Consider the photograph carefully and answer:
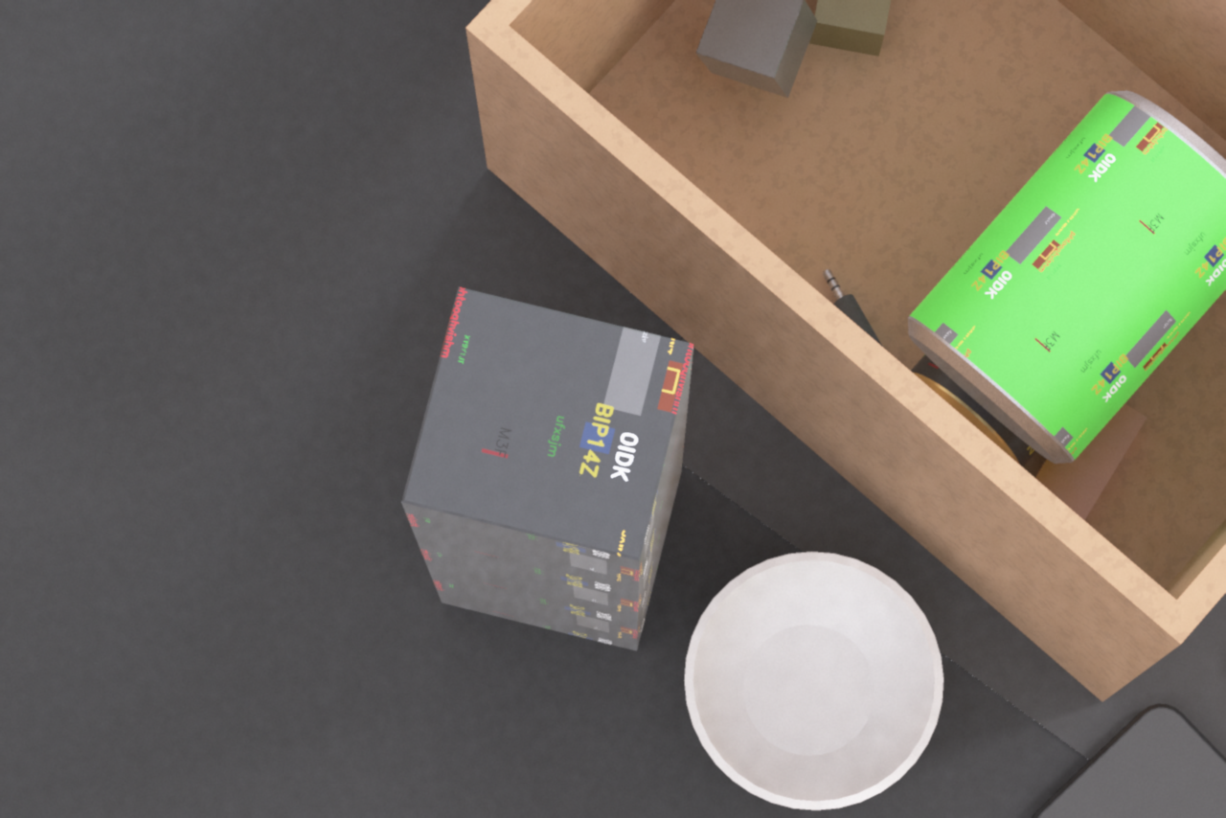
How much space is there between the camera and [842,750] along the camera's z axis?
1.178 metres

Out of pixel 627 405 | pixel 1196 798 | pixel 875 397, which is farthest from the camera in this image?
pixel 1196 798

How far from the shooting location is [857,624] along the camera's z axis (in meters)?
1.184

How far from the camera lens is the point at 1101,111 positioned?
1.099 metres

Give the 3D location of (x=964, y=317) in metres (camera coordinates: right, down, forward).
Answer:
(0.116, -0.030, 1.085)

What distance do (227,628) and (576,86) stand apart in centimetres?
26.3

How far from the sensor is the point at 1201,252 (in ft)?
3.545

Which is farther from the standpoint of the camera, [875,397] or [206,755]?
[206,755]

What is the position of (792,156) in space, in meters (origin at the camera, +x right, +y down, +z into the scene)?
(0.067, -0.094, 1.222)

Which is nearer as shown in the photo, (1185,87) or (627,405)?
(627,405)

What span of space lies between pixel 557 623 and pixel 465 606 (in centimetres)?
4.0

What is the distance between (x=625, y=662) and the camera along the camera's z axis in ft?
3.904

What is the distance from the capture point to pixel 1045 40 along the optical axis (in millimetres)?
1231

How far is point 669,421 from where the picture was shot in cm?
98.0

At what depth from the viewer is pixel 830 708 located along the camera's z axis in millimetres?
1182

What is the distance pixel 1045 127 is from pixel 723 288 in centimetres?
19.4

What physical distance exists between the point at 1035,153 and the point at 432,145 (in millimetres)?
225
